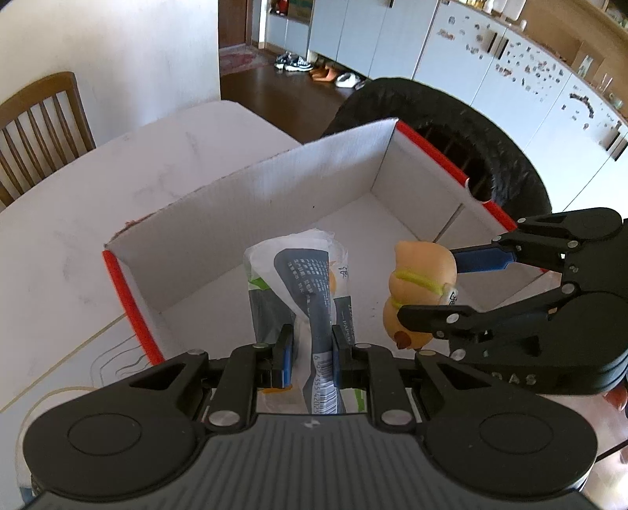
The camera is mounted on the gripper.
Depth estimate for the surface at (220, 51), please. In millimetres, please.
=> Estimated at 2226 millimetres.
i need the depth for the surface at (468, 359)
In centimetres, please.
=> Roughly 10.8 centimetres from the viewpoint.
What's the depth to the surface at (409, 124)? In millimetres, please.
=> Its depth is about 512 millimetres.
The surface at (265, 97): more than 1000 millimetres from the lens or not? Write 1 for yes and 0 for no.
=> 1
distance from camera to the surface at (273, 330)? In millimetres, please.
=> Somewhere near 131 millimetres.
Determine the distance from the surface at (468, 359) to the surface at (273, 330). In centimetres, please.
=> About 8.8 centimetres, straight-line.
